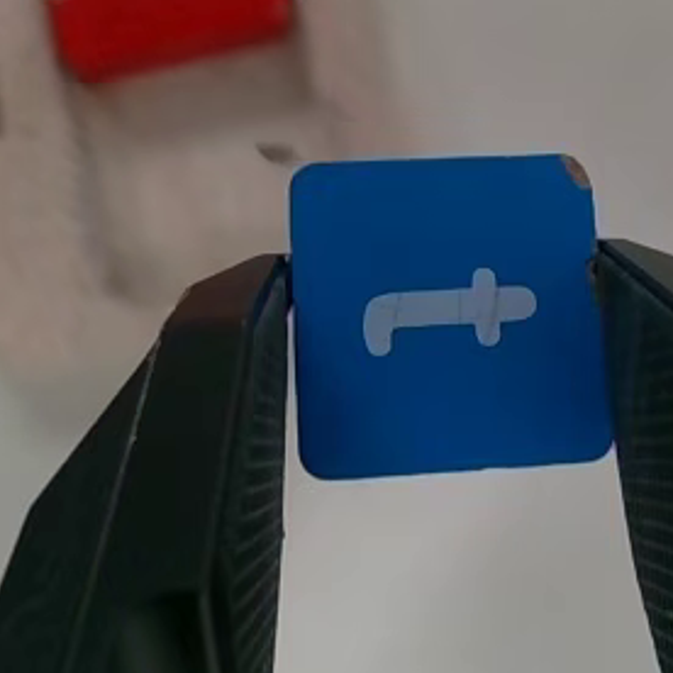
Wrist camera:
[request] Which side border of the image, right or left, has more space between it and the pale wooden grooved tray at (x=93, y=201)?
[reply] right
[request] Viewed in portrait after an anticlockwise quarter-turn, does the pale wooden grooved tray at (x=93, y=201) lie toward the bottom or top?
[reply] bottom
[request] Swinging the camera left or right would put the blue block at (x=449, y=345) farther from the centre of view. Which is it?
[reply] left
